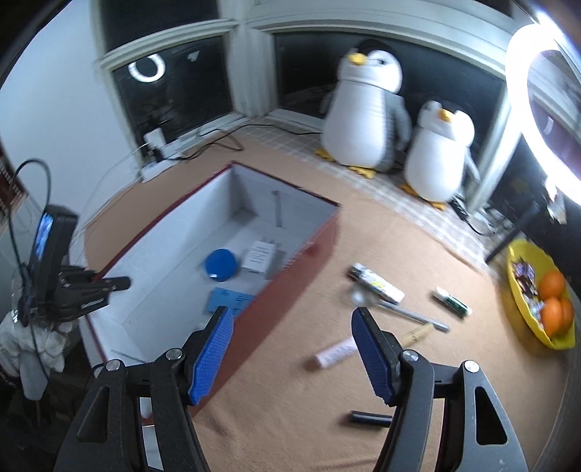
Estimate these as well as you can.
How long would a straight line from point x=273, y=212 to point x=441, y=227 be, in millimetres? Tell me briefly.
Best guess: 319 mm.
Estimate depth: point x=273, y=212. Give it in millimetres. Answer in a sentence.
The depth is 350 mm.
How far from the camera would you say point x=341, y=330 is, in millimetres? Answer in a sentence.
Its depth is about 268 mm.
Check whether the distance from the camera to point x=250, y=157 is below 650 mm. Yes or no?
yes
Relative to the camera, is point x=441, y=227 nearer than point x=162, y=363? Yes or no?
no
What's the depth of point x=170, y=171 in this frame, in millimetres? Answer in a sentence.
The camera is 510 mm from point x=170, y=171.
